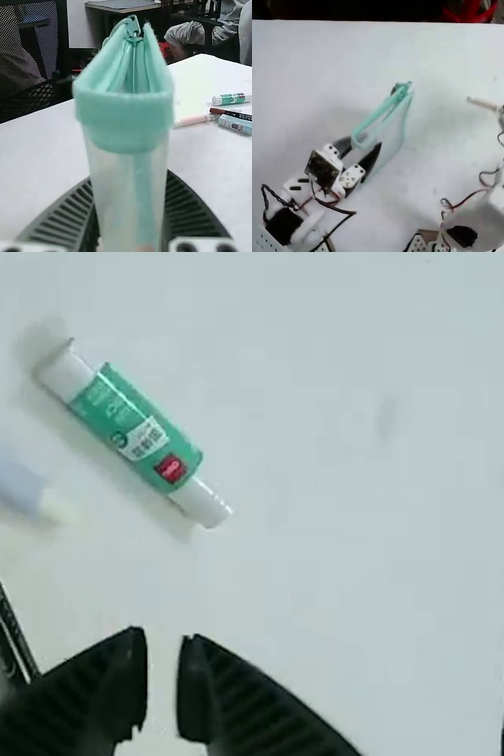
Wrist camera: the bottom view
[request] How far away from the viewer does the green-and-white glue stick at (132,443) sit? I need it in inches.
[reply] The depth is 10.0 in.
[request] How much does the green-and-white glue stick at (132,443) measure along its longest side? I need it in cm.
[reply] Roughly 9.2 cm.
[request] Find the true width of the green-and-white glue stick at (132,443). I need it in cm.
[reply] I'd estimate 2.2 cm.
